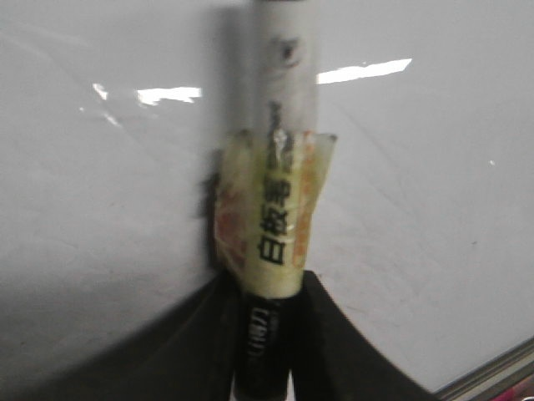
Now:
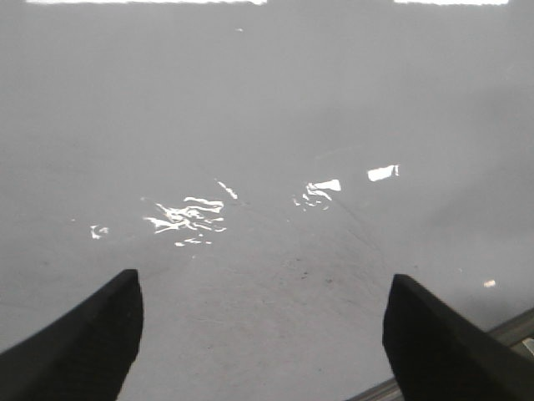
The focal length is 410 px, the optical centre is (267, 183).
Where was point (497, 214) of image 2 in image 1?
out of view
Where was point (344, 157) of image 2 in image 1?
[389, 19]
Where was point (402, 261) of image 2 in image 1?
[461, 244]
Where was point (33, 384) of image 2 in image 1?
on the gripper
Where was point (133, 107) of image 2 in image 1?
out of view
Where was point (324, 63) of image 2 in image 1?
out of view
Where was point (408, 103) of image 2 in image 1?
out of view
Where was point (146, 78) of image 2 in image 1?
out of view
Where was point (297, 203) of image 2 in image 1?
hidden
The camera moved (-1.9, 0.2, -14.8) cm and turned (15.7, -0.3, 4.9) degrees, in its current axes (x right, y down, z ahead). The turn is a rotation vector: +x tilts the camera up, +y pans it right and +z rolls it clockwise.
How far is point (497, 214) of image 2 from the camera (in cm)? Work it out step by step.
Match in image 1: out of view, so can't triangulate
Depth ≈ 33.8 cm
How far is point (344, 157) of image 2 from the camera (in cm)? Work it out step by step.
Match in image 1: (389, 19)
Lens distortion: small
With the camera's turn undone = (389, 19) rotated by (-15.7, 0.3, -4.9) degrees = (374, 130)
Shift in x = 374 - 344 = 30 px
Pixels from centre = 374 - 267 = 107 px
Depth = (focal length * move right - pixels from centre * move ahead) / shift = (410 * (-1.9) - 107 * (-14.8)) / 30 = (-779 - (-1583.6)) / 30 = 804.6 / 30 = 26.8 cm
